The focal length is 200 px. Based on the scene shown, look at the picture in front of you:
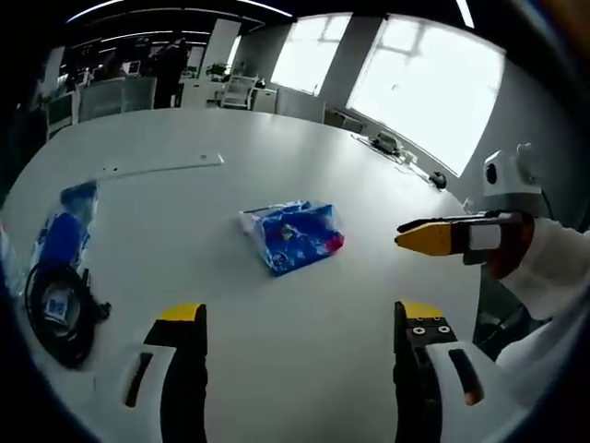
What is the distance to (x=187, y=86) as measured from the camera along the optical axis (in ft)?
6.37

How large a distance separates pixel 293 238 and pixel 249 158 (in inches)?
10.21

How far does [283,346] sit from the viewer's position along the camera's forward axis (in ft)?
0.50

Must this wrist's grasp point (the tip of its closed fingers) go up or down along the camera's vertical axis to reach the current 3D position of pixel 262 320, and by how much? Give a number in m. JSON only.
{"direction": "down", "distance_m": 0.047}

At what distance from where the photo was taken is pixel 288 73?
10.295 ft

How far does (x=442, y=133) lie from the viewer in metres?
1.53

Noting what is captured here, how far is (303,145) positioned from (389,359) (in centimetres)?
63.3

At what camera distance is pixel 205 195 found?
0.907 ft

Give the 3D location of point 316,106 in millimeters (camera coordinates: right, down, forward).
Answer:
(123, -869, 1324)

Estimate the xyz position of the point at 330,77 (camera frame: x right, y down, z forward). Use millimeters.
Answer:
(463, -2213, 2424)

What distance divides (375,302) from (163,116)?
0.82 metres

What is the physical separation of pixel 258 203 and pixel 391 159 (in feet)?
3.56

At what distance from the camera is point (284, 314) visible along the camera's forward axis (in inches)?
7.09

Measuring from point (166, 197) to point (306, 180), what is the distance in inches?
11.41

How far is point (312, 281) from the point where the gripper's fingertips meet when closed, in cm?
10.5

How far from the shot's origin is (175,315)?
8.0 cm

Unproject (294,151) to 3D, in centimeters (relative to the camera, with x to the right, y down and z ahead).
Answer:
(-1.8, -19.9, 55.2)

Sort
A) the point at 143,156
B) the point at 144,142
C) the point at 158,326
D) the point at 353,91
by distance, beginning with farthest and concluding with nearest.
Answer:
1. the point at 353,91
2. the point at 144,142
3. the point at 143,156
4. the point at 158,326

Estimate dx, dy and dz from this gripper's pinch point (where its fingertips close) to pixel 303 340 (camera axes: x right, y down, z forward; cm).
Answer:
(0.5, 6.7, 4.0)

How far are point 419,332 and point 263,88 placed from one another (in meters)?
3.65

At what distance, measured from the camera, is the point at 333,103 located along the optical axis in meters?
2.51

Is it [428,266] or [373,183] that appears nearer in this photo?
[428,266]

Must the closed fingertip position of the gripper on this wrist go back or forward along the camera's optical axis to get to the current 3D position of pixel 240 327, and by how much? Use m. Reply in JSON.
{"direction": "forward", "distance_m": 0.030}

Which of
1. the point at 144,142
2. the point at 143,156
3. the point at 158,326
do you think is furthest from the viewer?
the point at 144,142

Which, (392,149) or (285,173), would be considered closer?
(285,173)

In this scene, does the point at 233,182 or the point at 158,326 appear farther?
the point at 233,182

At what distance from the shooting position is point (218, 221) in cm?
24.6
